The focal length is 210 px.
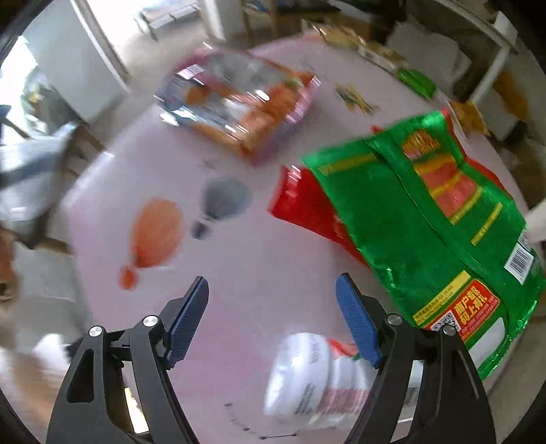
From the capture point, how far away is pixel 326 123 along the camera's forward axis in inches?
8.30

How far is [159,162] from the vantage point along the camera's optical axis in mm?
211

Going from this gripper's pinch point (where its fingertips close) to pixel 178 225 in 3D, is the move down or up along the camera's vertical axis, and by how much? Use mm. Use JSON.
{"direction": "up", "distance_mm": 37}

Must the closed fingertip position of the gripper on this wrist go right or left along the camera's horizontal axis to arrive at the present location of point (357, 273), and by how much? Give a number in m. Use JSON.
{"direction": "right", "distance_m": 0.072}

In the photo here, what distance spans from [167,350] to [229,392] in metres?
0.127

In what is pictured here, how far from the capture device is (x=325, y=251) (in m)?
0.171

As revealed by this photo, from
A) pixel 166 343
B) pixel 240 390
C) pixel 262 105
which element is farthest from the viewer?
pixel 262 105

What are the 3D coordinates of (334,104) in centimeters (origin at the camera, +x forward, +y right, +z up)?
(22.0, 8.0, 15.1)

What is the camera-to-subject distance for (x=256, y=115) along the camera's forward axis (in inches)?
7.56

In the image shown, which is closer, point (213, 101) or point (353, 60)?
point (213, 101)

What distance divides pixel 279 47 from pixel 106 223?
0.389 meters

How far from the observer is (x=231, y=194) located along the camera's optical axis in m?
0.191

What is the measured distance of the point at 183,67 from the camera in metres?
0.207

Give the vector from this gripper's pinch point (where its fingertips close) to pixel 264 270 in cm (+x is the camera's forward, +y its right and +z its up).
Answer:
(4.0, -0.5, 0.1)

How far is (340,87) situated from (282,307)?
280 mm

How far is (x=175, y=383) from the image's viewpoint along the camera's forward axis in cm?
14.3

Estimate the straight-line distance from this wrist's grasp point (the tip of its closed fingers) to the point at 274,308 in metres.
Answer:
0.042

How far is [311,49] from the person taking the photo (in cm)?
27.3

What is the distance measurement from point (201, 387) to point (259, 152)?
0.767 ft

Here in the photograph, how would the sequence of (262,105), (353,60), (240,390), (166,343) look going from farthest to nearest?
1. (353,60)
2. (262,105)
3. (240,390)
4. (166,343)

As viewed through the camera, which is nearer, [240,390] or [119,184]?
[240,390]

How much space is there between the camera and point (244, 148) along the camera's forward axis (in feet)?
0.618

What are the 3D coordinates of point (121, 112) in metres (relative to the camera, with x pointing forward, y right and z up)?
(1.019, -1.026, 0.787)

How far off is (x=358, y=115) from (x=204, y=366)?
0.311 m

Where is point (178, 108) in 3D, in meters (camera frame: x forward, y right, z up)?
(0.209, -0.111, 0.143)

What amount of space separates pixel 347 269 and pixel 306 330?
6.0 cm

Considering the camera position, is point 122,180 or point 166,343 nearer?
point 166,343
